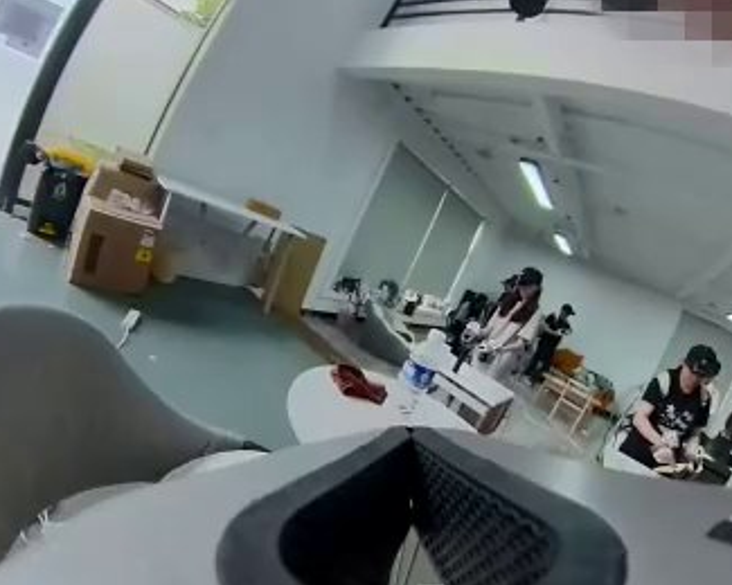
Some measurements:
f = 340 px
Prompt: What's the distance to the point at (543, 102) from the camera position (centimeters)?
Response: 197.9 cm

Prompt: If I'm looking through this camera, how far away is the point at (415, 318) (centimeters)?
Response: 574.0 cm

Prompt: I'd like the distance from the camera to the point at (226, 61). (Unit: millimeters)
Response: 2353 mm

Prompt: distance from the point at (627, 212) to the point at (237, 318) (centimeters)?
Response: 428.3 cm

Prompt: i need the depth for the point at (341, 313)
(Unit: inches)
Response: 180.5 in

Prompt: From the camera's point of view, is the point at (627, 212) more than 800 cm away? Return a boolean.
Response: false

